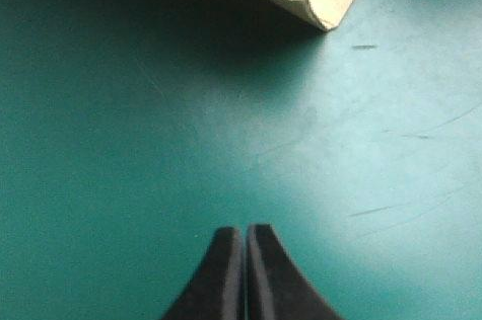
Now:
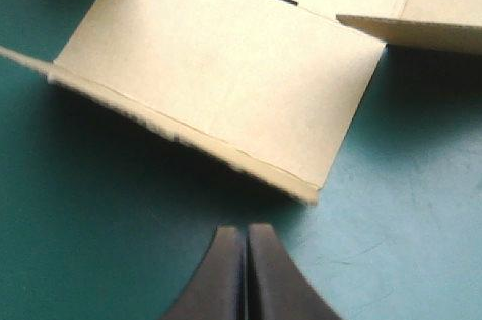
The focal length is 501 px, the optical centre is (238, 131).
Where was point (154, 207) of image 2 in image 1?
[152, 70]
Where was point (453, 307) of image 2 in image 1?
out of view
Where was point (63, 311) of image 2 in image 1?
[42, 209]
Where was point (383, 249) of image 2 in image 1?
[478, 115]
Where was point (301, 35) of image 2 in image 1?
out of view
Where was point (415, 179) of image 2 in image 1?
out of view
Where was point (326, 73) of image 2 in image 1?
out of view
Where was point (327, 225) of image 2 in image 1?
[397, 85]
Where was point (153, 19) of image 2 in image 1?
out of view
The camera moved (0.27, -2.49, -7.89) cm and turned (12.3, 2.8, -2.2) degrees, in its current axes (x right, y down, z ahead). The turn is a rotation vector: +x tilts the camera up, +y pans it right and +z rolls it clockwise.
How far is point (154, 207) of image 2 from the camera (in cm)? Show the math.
Same point in image 1: (152, 70)
Lens distortion: small
With the camera's turn undone = (152, 70) rotated by (-12.3, -2.8, 2.2) degrees = (127, 174)
Disparity in y = 174 - 207 = -33 px
Pixels from centre = 174 - 131 = 43 px
Depth = (focal length * move down - pixels from centre * move ahead) / disparity = (501 * (-2.49) - 43 * (-7.89)) / (-33) = (-1247.49 - (-339.27)) / (-33) = -908.22 / (-33) = 27.5 cm
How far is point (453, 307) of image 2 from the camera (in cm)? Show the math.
Same point in image 1: out of view, so can't triangulate
Estimated depth ~ 25.7 cm
